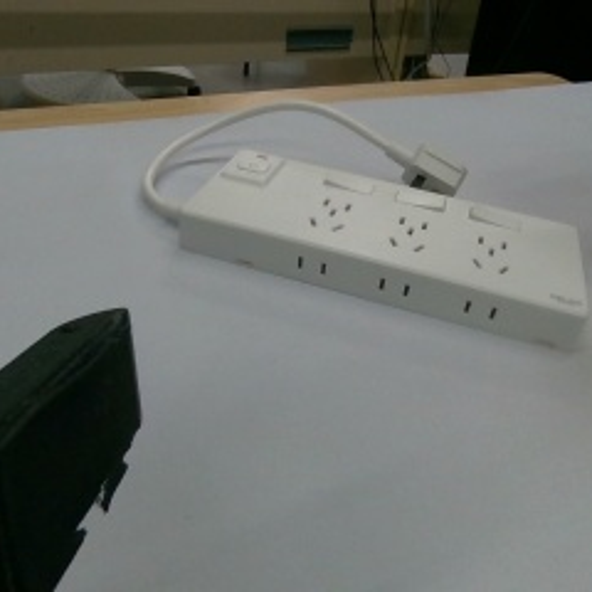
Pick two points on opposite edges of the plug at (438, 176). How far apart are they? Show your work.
True size ≈ 3.4 cm
Edge pixels: (409, 160), (457, 187)
Apparent size = √((457 − 409)² + (187 − 160)²) = 55 px
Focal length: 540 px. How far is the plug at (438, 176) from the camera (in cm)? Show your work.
Distance = focal length × true size ÷ apparent size = 540 × 3.4 ÷ 55 = 33.4 cm
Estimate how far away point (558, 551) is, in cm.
18.6
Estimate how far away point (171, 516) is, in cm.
18.3
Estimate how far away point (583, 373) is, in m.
0.256
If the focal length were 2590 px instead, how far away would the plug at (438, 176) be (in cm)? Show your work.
Distance = focal length × true size ÷ apparent size = 2590 × 3.4 ÷ 55 = 160.1 cm
